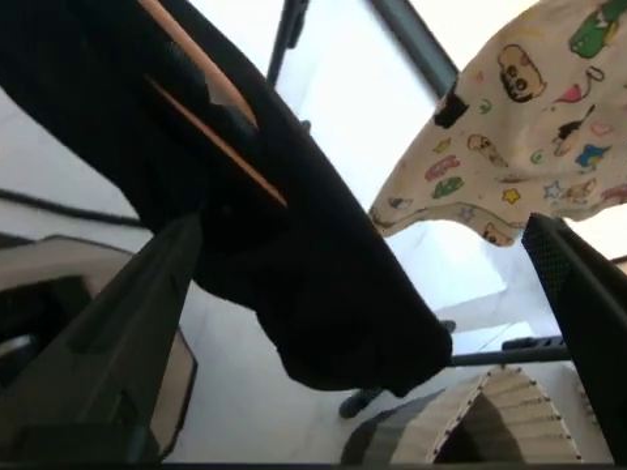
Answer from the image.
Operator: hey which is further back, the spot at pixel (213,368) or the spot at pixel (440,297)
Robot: The spot at pixel (440,297)
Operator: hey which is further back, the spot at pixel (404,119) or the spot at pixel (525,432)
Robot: The spot at pixel (404,119)
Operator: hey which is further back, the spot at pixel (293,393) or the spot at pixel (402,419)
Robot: The spot at pixel (293,393)
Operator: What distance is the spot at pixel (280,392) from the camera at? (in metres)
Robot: About 1.013 m
